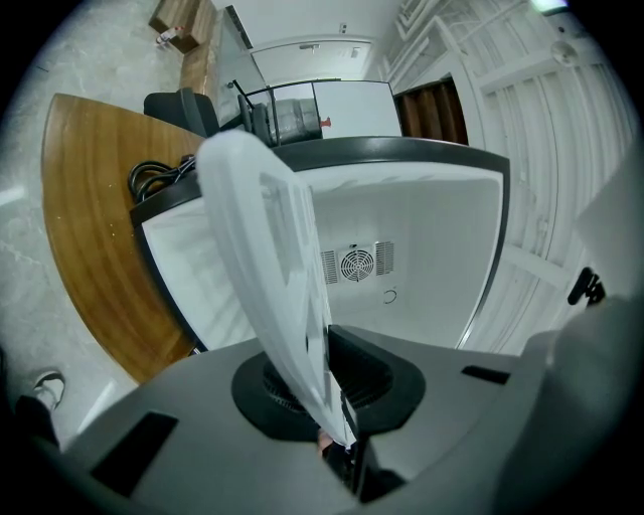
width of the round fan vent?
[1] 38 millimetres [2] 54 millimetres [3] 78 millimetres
[3] 78 millimetres
